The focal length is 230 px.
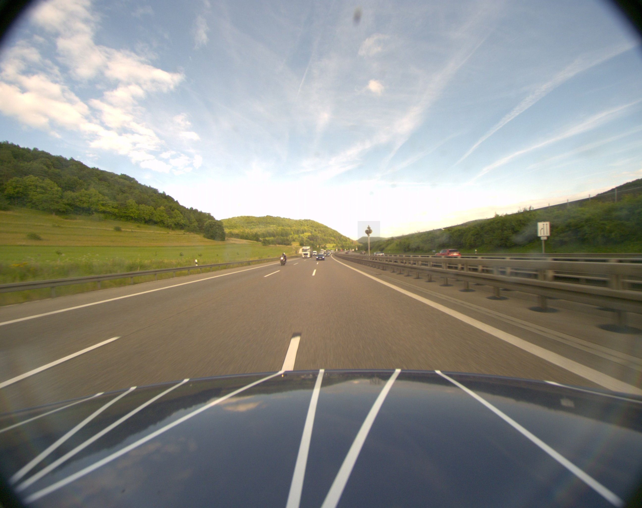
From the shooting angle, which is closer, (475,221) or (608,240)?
(608,240)

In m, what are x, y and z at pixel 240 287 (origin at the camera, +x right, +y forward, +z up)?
(-4.25, 11.70, -1.61)

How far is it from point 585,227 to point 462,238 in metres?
21.9

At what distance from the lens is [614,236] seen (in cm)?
2110

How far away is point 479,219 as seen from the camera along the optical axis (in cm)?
4896

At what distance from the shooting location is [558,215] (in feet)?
93.3

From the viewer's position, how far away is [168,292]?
431 inches

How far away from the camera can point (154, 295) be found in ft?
32.5

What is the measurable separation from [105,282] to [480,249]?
155ft

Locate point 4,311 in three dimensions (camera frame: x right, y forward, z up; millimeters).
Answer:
(-10805, 7676, -1864)

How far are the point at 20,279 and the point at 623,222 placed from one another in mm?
45508

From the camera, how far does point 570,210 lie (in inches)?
1123

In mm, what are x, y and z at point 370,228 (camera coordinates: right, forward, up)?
(5608, 26115, 3246)

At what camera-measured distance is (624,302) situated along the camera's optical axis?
606 cm

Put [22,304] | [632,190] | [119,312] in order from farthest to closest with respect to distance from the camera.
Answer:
1. [632,190]
2. [22,304]
3. [119,312]

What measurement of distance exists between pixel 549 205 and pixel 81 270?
54542mm

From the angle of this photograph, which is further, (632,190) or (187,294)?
(632,190)

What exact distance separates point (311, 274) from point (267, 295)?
8.70 meters

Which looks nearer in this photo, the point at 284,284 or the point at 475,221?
the point at 284,284

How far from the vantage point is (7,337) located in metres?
5.05

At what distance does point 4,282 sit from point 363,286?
17.8 m

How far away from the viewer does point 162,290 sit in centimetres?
1141

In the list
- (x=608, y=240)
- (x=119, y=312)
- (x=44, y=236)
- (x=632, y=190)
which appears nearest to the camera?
(x=119, y=312)
